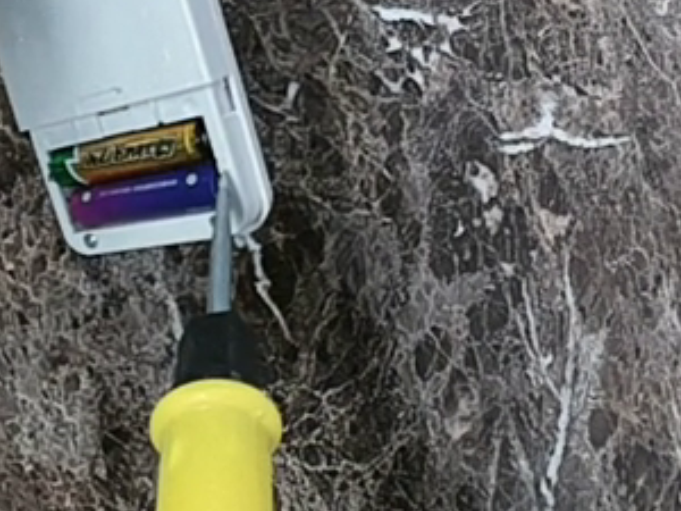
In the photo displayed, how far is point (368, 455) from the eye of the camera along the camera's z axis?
0.269m

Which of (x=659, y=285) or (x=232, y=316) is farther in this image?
(x=659, y=285)

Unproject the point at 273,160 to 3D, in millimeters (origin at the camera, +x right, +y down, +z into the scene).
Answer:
(-24, -34, 273)

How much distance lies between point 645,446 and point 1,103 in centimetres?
28.8

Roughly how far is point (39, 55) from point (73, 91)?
1.2cm

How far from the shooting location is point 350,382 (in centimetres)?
27.1

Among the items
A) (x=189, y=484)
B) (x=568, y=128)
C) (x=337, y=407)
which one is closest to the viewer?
(x=189, y=484)

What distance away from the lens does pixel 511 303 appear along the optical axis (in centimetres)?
29.8

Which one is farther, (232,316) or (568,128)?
(568,128)

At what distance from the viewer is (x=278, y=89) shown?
0.912ft

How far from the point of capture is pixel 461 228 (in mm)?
295

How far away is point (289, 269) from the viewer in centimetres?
26.9

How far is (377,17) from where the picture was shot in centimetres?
29.7

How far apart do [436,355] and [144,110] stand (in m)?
0.159

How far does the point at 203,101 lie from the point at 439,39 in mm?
170

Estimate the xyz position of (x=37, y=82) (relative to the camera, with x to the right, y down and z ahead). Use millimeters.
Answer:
(-69, -39, 165)

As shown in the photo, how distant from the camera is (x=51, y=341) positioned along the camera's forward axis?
238mm

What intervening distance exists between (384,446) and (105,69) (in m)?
0.169

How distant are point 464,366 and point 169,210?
0.496ft

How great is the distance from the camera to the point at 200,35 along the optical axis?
0.506 ft

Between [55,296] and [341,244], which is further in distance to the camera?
[341,244]

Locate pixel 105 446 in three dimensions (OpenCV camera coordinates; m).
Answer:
(-0.074, 0.063, 0.239)

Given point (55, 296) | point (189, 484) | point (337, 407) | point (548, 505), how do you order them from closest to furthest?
point (189, 484) < point (55, 296) < point (337, 407) < point (548, 505)
